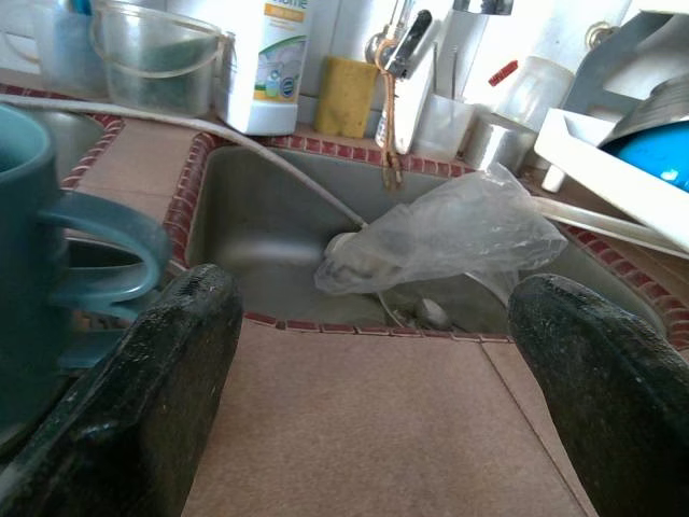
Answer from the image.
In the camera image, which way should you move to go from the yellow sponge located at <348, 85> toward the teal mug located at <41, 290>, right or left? left
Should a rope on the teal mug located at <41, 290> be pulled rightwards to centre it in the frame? yes
